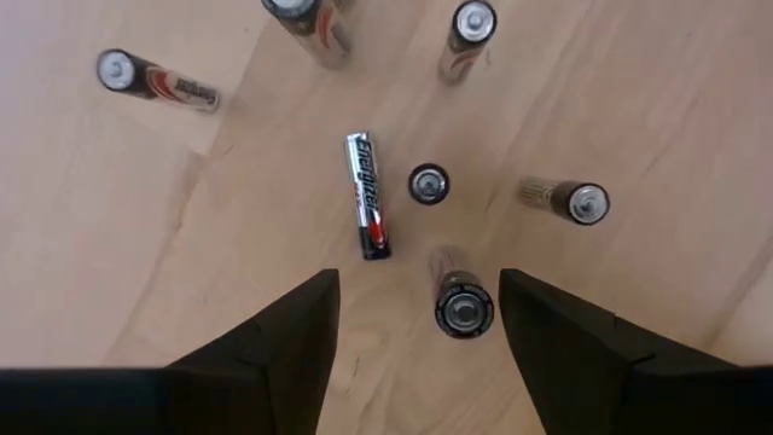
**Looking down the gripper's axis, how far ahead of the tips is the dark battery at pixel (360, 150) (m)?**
About 0.029 meters

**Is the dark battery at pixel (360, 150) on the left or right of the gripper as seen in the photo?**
Left

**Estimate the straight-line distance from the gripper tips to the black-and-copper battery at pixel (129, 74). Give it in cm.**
About 9.3 centimeters

